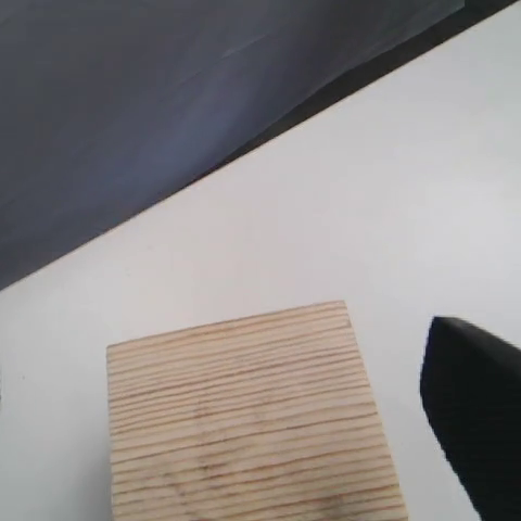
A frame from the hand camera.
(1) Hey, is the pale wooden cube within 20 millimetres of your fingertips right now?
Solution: No.
